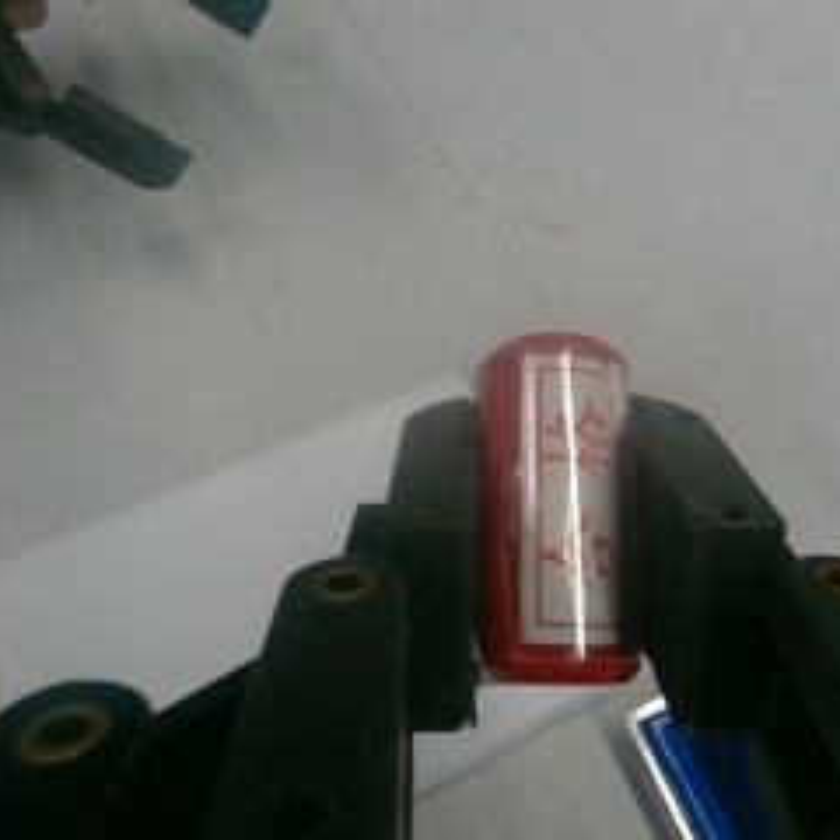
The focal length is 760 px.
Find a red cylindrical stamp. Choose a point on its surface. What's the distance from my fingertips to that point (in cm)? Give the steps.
Where the fingertips would meet: at (541, 463), depth ~ 11.2 cm
Red cylindrical stamp: at (558, 603), depth ~ 8.7 cm
Forward = object depth - fingertip depth = 8.7 - 11.2 = -2.5 cm
Right of the fingertips ~ 0.0 cm
Down from the fingertips ~ 1.4 cm
Distance = sqrt(forward**2 + right**2 + down**2) = sqrt((-2.5)**2 + 0.0**2 + 1.4**2) = 2.9 cm
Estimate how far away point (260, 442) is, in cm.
23.6
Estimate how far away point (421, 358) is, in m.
0.252
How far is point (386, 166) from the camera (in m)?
0.300
